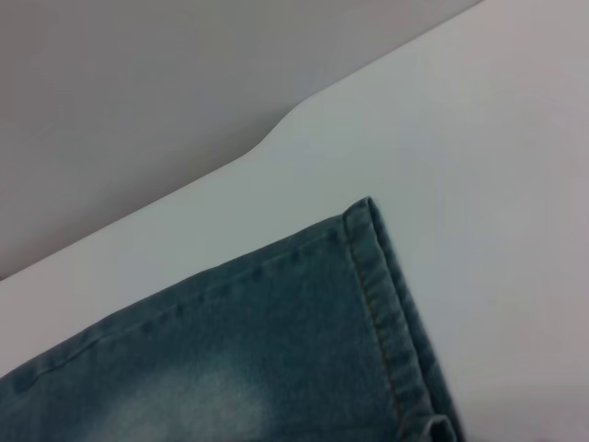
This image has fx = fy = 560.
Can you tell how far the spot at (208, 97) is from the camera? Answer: about 41.5 cm
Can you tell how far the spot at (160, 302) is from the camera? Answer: about 38.3 cm
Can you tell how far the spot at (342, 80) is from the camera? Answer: about 39.4 cm
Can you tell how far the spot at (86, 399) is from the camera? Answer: about 37.8 cm
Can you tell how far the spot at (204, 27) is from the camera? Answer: about 35.9 cm
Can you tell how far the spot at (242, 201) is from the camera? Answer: about 39.2 cm
